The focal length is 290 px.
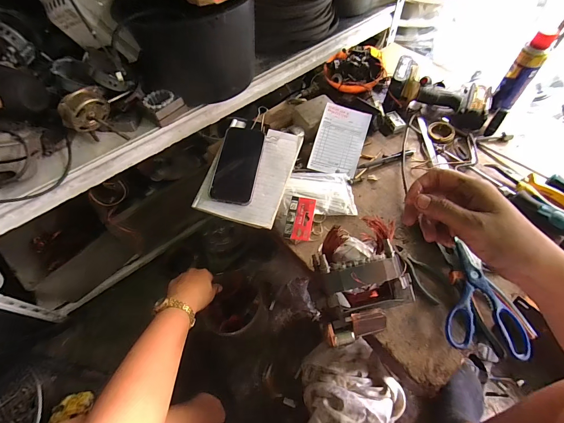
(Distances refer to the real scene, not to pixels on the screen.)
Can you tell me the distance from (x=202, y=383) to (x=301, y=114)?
2.203ft

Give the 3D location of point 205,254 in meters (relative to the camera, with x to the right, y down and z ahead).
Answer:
(-0.215, 0.121, 0.820)

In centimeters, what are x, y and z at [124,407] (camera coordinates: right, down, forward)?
(-15.6, 19.5, 28.8)

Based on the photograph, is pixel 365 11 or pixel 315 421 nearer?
pixel 315 421

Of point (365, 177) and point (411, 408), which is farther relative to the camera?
point (411, 408)

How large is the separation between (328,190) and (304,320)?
39.9cm

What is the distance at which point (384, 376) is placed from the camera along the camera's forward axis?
605mm

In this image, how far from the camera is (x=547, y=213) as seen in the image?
0.501 metres

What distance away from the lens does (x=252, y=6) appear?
51.4 centimetres

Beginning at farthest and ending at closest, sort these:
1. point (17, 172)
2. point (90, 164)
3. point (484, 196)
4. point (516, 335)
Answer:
1. point (90, 164)
2. point (17, 172)
3. point (516, 335)
4. point (484, 196)

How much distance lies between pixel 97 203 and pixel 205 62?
1.439 feet

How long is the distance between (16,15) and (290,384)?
37.86 inches

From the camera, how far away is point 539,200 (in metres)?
0.521

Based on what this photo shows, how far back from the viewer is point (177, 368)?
1.228 feet

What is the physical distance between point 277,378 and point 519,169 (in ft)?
2.347

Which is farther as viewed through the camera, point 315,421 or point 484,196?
point 315,421

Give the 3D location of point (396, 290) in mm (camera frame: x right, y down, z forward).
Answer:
(155, 107, 392)

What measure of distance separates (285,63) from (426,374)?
25.83 inches

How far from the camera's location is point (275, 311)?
0.795m

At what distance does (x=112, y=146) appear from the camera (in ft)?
1.802

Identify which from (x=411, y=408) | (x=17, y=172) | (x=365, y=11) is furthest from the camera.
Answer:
(x=365, y=11)

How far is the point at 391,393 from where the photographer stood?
598 mm

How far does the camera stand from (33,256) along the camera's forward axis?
2.547ft
